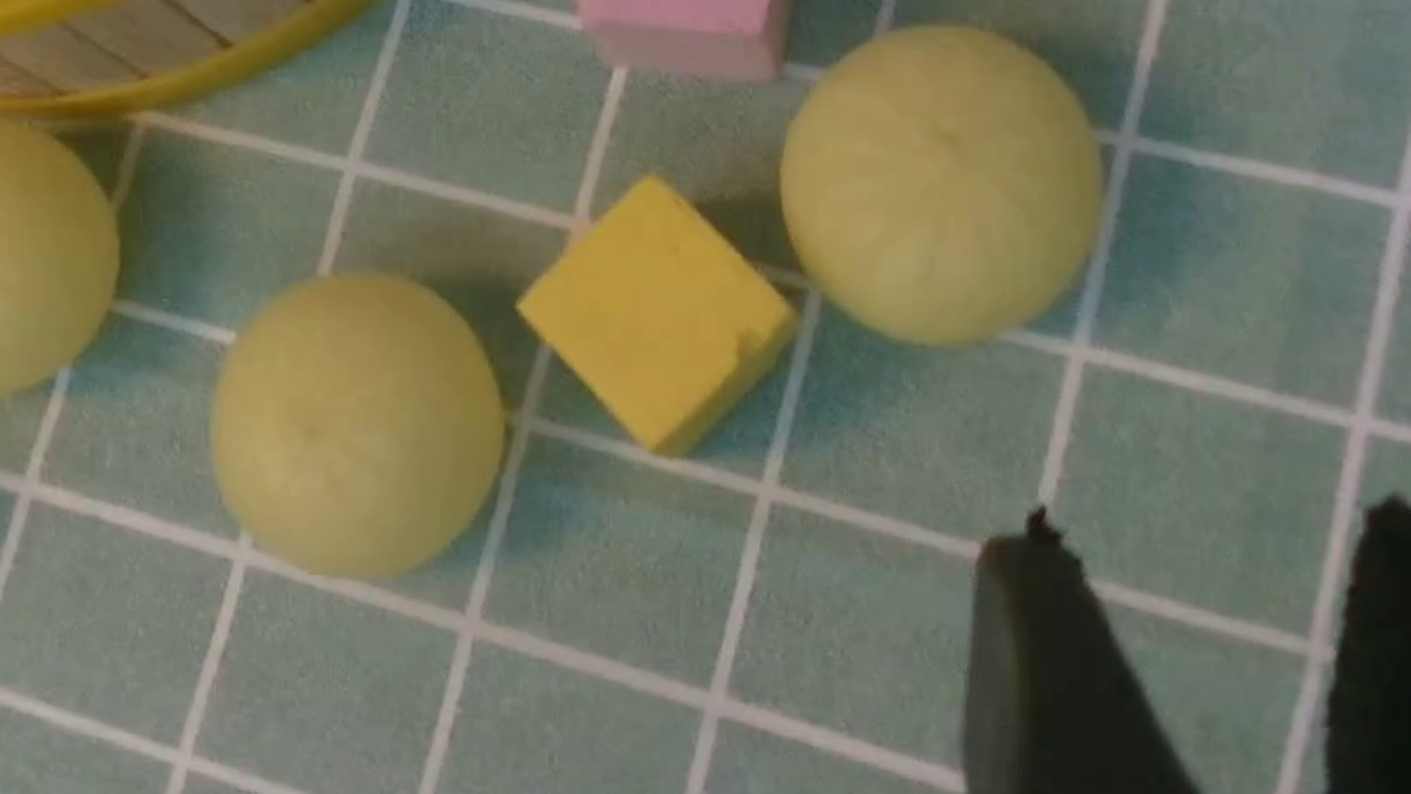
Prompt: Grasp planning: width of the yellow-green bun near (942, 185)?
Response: 5.4 cm

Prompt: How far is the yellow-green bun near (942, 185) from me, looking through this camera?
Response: 26.2 cm

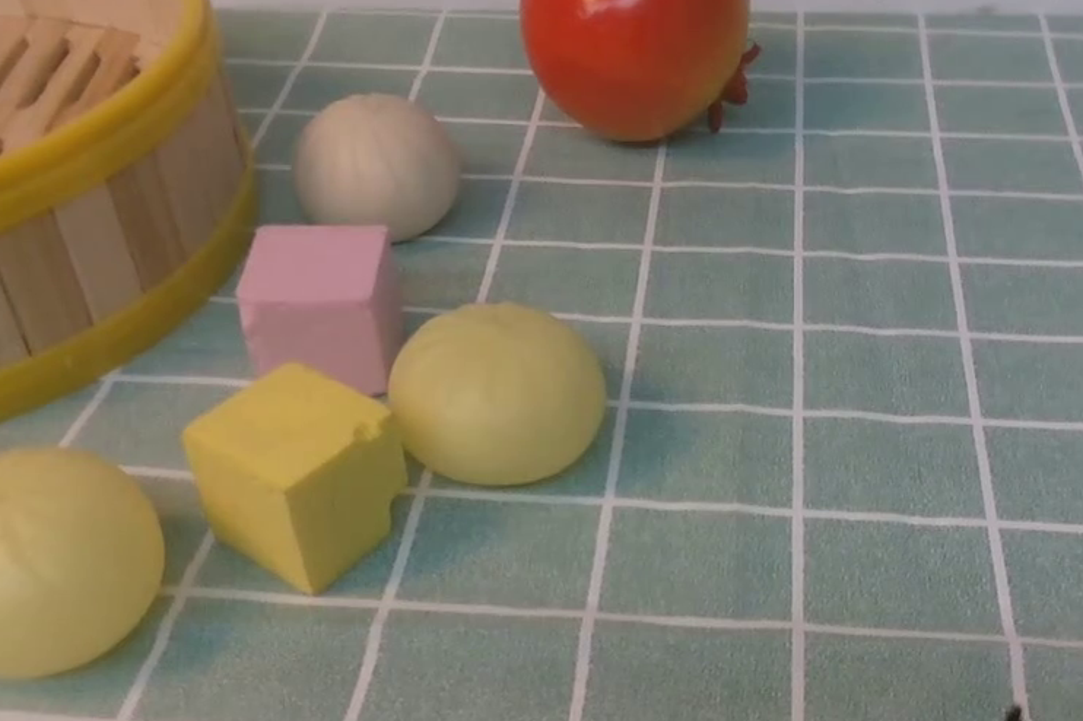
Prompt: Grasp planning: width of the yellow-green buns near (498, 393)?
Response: 5.5 cm

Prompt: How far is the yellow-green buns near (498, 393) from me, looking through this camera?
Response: 31.7 cm

